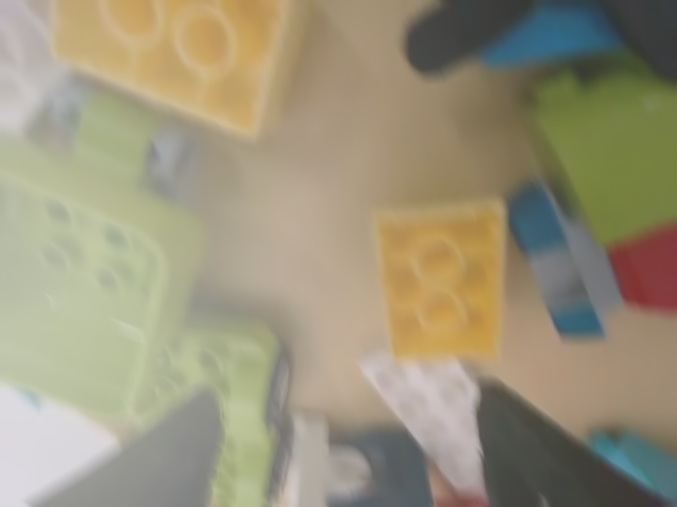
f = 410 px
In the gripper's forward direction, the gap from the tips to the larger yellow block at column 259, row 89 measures 3.6 cm.
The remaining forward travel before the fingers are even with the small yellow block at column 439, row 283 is 3.1 cm.
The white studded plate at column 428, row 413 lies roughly 7.3 cm from the fingertips.
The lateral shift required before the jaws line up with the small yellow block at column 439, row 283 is 2.5 cm right.
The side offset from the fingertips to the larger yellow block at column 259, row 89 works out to 2.1 cm left.
